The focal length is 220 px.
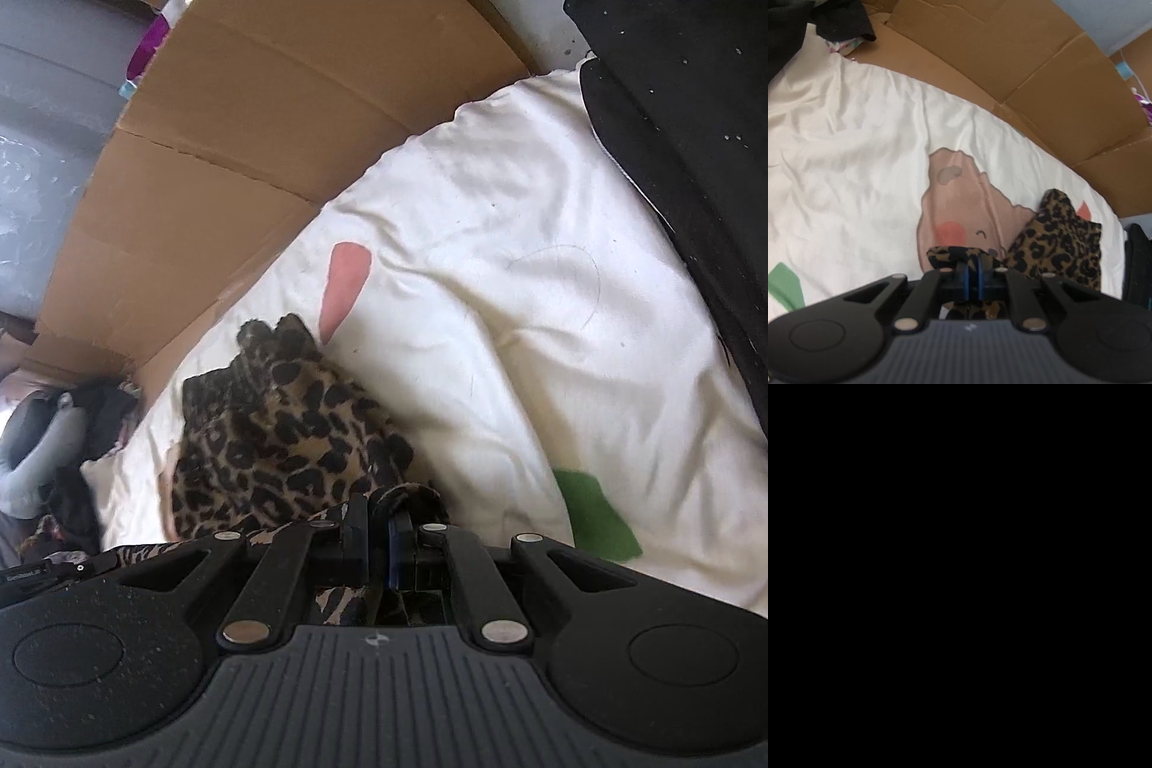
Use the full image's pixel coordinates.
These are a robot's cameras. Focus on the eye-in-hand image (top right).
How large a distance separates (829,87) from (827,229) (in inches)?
6.20

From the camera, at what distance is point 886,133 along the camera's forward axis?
21.8 centimetres

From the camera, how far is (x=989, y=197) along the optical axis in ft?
0.86

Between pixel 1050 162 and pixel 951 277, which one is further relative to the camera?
pixel 1050 162

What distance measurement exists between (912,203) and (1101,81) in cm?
34.6

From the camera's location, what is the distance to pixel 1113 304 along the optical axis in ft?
0.18

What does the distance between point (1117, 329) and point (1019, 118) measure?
0.40 m

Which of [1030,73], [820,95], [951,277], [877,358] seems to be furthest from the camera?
[1030,73]

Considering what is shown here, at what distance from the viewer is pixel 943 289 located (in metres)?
0.09

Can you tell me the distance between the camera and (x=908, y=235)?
7.81 inches

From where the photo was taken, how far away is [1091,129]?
1.146 ft

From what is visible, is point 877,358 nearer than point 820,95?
Yes

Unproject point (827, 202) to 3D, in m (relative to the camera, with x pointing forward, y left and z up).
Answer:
(0.170, 0.119, -0.007)

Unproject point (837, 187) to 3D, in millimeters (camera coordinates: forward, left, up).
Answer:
(178, 113, 6)

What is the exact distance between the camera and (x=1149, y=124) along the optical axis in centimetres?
27.4

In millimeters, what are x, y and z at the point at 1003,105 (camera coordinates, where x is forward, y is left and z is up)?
(383, -80, 163)

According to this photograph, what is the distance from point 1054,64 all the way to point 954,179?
257 millimetres

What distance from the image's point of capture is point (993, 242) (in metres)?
0.24

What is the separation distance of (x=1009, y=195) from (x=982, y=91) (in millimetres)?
209

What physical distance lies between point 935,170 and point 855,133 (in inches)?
3.81

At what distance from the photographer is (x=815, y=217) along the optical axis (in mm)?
161

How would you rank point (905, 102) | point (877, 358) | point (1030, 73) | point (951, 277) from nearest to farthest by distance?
1. point (877, 358)
2. point (951, 277)
3. point (905, 102)
4. point (1030, 73)

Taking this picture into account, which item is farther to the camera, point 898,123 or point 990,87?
point 990,87
